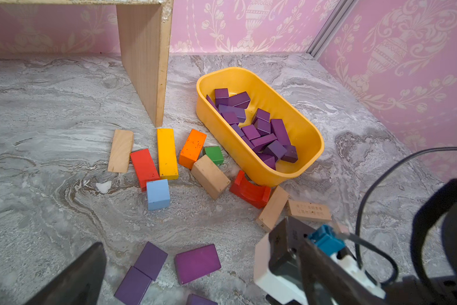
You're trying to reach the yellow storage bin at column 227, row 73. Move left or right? right
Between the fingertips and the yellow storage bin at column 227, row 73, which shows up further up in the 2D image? the yellow storage bin at column 227, row 73
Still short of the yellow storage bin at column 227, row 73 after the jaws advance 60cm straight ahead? no
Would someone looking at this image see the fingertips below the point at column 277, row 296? no
